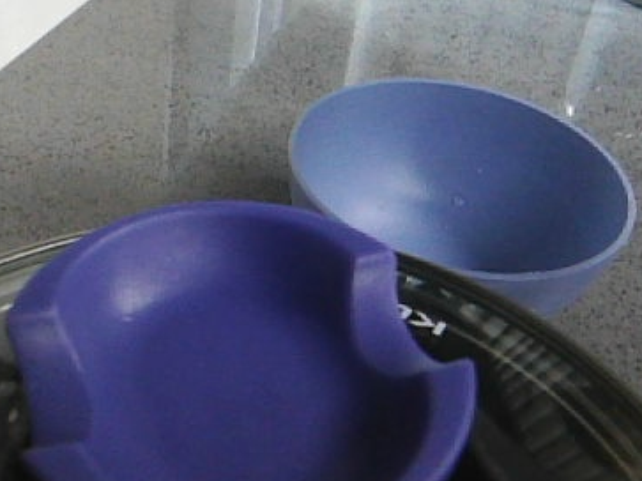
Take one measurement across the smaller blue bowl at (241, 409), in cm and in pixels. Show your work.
Physical size ≈ 4.9 cm
Edge pixels: (31, 410), (433, 361)
Size in the image = sqrt((433 - 31)^2 + (410 - 361)^2) = 405 px
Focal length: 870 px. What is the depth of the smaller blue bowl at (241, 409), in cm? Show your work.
Depth = focal length * physical size / size in the image = 870 * 4.9 / 405 = 10.5 cm
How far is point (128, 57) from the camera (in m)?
0.570
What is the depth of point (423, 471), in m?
0.091
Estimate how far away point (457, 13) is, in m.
0.670
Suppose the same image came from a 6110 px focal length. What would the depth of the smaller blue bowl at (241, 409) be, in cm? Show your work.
Depth = focal length * physical size / size in the image = 6110 * 4.9 / 405 = 73.9 cm
